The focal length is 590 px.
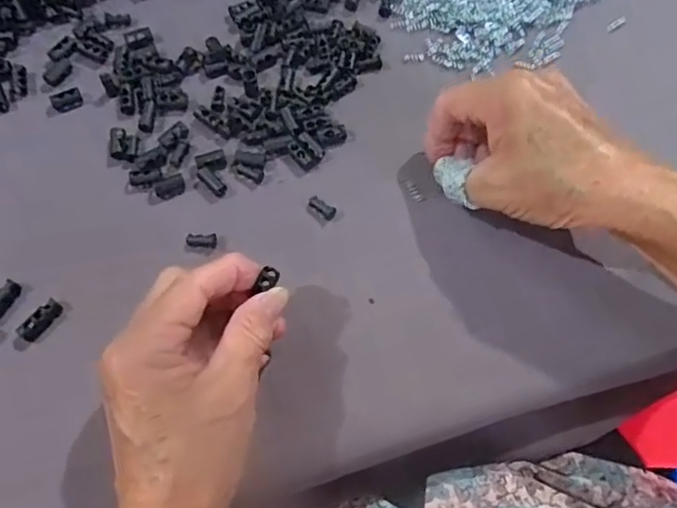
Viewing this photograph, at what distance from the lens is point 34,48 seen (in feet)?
1.28

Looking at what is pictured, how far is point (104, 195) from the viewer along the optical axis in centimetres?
34.7

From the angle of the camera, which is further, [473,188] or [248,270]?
[473,188]

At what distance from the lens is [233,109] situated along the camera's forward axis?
0.37m

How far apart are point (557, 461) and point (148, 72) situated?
0.36 m

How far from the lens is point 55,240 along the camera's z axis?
336 mm

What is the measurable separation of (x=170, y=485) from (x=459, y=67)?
305mm

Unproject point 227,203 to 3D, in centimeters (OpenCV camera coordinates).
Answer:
(-6.6, -3.0, 34.5)

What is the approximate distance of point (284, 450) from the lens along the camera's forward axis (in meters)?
0.29

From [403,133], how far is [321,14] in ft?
0.36

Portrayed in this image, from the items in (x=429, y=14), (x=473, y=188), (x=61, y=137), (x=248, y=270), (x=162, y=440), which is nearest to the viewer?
(x=162, y=440)

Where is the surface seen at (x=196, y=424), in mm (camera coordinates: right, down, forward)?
(-58, 69, 238)

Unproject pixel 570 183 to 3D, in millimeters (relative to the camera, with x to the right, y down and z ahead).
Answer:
(108, -33, 272)

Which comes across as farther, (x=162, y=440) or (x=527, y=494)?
(x=527, y=494)

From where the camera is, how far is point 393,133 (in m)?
0.37

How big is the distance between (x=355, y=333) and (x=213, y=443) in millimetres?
101

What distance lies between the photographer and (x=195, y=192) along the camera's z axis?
34.9 centimetres

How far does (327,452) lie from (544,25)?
316mm

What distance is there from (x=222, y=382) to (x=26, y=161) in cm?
20.9

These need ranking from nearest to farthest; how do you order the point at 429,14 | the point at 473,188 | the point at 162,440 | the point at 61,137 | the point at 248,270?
1. the point at 162,440
2. the point at 248,270
3. the point at 473,188
4. the point at 61,137
5. the point at 429,14

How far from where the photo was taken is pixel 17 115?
1.213ft

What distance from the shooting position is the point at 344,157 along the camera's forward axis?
359 millimetres

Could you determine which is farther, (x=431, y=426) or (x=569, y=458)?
(x=569, y=458)
